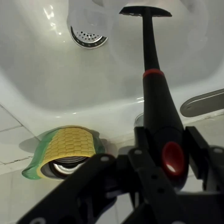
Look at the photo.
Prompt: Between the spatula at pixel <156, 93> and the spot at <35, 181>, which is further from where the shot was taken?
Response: The spot at <35, 181>

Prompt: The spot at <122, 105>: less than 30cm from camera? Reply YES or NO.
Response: NO

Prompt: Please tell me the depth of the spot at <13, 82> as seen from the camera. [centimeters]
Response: 35.5cm

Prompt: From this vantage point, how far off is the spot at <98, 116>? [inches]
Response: 16.5in

